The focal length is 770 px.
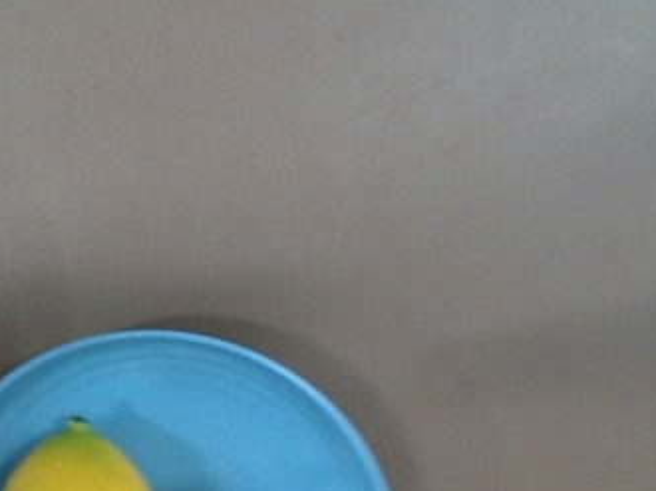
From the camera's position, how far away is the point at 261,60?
0.31m

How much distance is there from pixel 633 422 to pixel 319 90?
0.19 metres

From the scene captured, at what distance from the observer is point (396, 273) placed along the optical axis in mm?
320

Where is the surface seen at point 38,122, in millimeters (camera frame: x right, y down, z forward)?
(-116, -49, 310)

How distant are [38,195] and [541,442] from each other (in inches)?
9.28

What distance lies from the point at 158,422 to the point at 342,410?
7.8 cm

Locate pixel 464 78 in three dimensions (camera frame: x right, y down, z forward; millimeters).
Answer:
(53, -65, 314)

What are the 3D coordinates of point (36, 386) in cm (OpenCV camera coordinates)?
(-11.9, 5.7, 30.3)

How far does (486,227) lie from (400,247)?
0.117 ft

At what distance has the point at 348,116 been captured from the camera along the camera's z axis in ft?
1.03

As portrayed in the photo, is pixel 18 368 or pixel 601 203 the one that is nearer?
pixel 18 368

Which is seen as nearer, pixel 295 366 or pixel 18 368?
pixel 18 368

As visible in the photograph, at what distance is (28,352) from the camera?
317 millimetres

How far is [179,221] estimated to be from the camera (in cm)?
31.5

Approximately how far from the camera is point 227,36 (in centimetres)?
31.0

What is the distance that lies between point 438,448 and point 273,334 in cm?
8.7

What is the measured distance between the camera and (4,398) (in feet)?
0.99

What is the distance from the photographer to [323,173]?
316 mm

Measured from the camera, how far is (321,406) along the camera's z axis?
0.993 ft

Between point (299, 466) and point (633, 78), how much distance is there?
205mm
